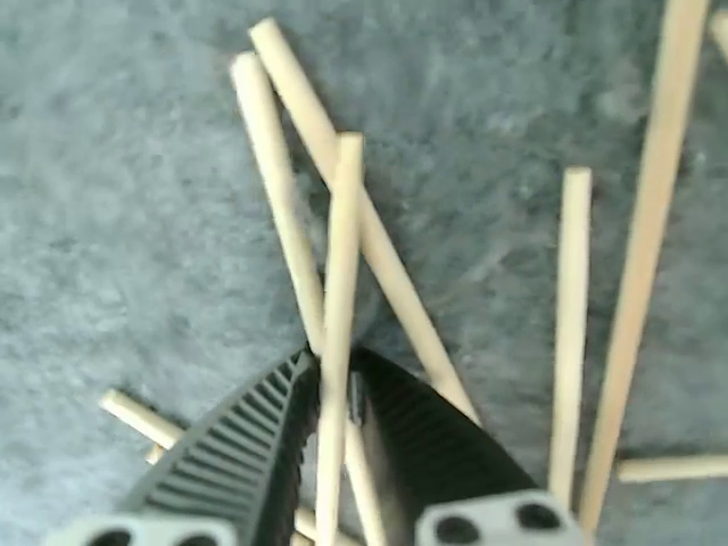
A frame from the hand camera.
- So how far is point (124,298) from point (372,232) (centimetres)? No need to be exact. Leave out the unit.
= 5
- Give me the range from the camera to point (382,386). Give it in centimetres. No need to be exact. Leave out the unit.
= 11
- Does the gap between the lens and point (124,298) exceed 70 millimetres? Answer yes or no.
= yes
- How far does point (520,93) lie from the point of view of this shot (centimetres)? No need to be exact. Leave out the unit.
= 9
